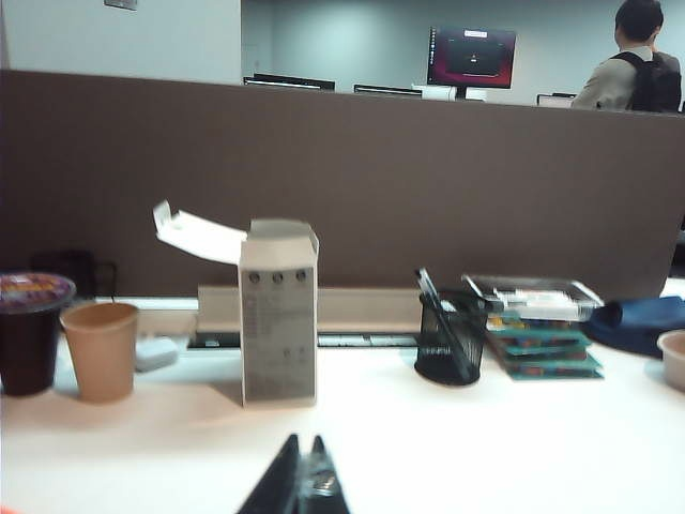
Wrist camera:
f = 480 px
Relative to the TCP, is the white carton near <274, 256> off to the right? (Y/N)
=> N
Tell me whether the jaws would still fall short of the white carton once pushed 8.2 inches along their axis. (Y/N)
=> Y
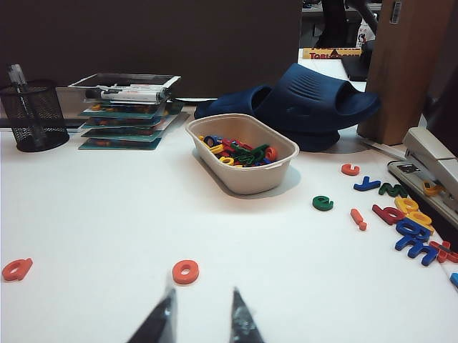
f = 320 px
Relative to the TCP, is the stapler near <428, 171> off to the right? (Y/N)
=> Y
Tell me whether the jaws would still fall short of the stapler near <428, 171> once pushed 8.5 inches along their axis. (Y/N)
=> Y
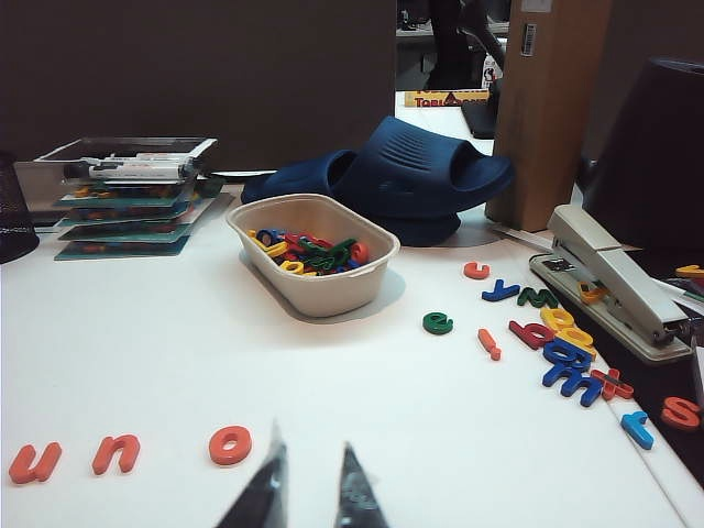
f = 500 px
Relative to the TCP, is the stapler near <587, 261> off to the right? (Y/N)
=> Y
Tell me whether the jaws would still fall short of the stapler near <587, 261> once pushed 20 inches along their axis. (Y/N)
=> N
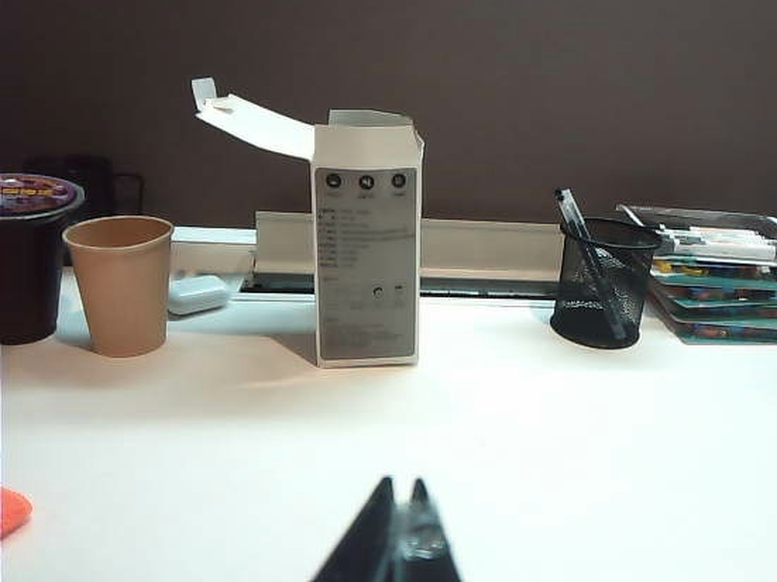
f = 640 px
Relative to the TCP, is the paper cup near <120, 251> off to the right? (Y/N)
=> N
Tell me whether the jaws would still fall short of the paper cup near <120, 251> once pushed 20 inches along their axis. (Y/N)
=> N
